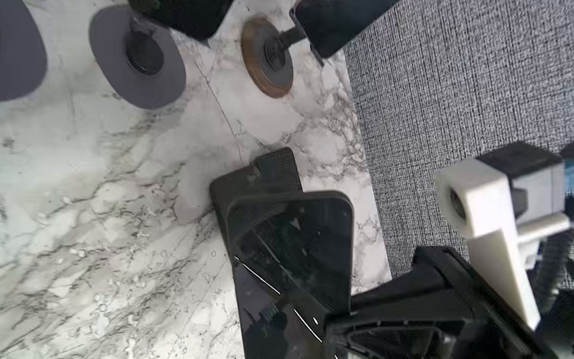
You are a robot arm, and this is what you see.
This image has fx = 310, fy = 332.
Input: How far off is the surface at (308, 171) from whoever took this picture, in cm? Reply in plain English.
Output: 45.0 cm, roughly.
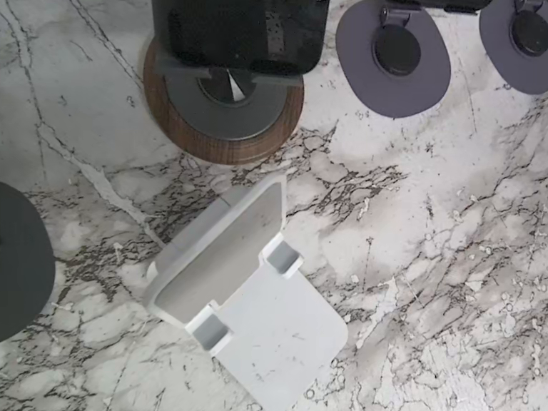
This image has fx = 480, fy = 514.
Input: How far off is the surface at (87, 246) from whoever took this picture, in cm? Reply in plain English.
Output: 28.4 cm, roughly.
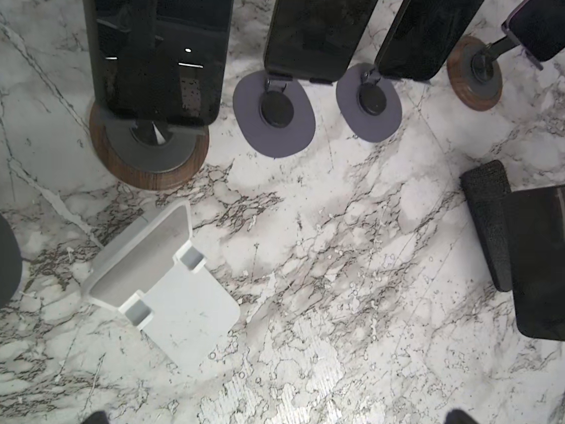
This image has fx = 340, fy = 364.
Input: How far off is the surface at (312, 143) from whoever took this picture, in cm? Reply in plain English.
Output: 34.9 cm, roughly.
